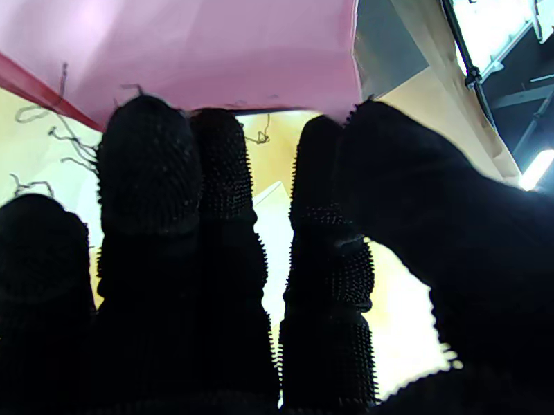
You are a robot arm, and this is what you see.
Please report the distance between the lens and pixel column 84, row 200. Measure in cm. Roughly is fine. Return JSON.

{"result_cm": 42}

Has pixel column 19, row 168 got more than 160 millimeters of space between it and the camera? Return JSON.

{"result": true}

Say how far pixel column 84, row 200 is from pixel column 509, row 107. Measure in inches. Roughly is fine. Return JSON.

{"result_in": 220}

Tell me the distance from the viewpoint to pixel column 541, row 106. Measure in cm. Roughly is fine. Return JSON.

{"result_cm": 474}

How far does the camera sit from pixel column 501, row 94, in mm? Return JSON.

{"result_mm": 5133}

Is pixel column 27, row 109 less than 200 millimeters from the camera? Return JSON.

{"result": false}

